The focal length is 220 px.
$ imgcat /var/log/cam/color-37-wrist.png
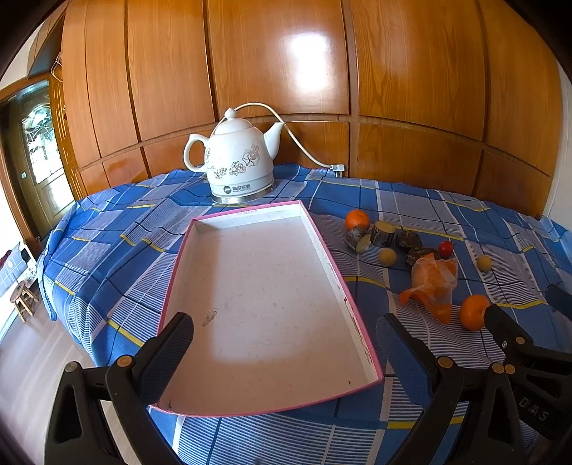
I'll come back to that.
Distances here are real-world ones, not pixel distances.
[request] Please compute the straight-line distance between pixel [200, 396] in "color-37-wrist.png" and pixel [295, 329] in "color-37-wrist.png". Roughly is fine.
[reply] 112mm
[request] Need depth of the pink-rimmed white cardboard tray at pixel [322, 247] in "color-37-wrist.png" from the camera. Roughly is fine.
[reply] 262mm
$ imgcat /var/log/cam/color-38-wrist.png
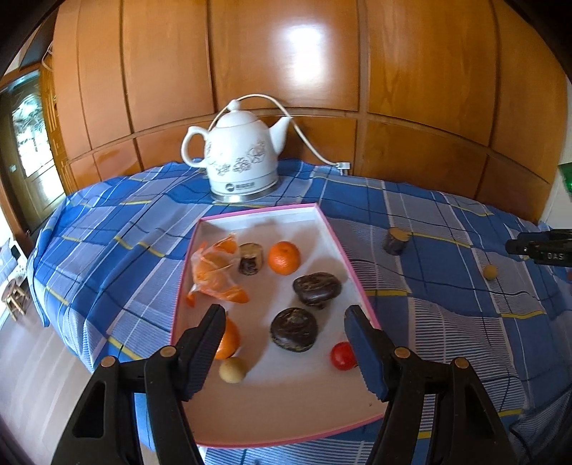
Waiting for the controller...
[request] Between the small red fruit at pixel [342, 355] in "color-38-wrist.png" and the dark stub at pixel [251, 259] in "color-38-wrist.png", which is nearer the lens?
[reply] the small red fruit
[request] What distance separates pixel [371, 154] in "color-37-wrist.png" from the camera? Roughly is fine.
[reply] 497mm
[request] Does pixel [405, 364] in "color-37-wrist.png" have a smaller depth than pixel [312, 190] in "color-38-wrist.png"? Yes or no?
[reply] yes
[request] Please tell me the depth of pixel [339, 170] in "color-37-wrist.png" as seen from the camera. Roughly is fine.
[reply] 519mm
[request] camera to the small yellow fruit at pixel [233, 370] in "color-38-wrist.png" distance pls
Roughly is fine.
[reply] 157mm
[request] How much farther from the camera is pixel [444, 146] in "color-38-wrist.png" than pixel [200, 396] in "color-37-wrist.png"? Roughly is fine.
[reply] 250mm
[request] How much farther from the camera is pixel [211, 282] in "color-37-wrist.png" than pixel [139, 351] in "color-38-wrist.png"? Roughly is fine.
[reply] 78mm
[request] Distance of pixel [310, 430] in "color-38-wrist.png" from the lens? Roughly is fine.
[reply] 132mm
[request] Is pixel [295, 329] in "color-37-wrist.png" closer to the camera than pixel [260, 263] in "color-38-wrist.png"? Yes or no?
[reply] yes
